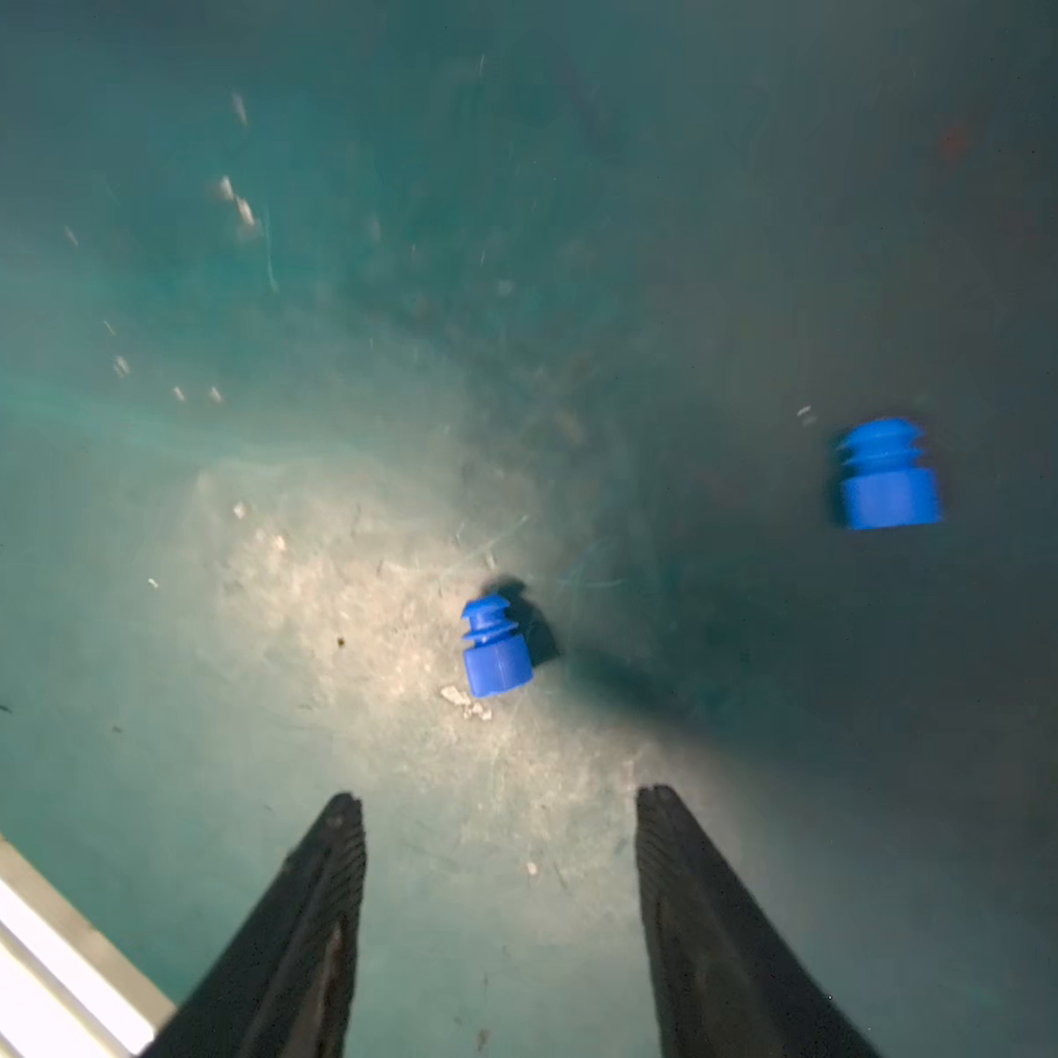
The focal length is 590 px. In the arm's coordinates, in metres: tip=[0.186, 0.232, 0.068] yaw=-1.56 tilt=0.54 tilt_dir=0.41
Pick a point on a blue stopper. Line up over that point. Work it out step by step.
Blue stopper: pixel (494, 645)
Going straight down, the gripper lands at: (541, 717)
Offset right in the image ≈ -0.010 m
Offset up in the image ≈ 0.018 m
Image right, in the arm's axes = (cos(yaw), sin(yaw)) = (cos(-1.56), sin(-1.56)) = (0.011, -1.000)
Image up, in the arm's axes = (-sin(yaw), cos(yaw)) = (1.000, 0.011)
Move = offset right × image right + offset up × image up = -0.010 × (0.011, -1.000) + 0.018 × (1.000, 0.011) = (0.018, 0.010) m
New position = tip + move = (0.186, 0.232) + (0.018, 0.010) = (0.204, 0.242) m
Distance to move = √(0.018² + 0.010²) = 0.021 m
Lined up already (within 0.02 m)? 0.021 ≥ 0.02, so no
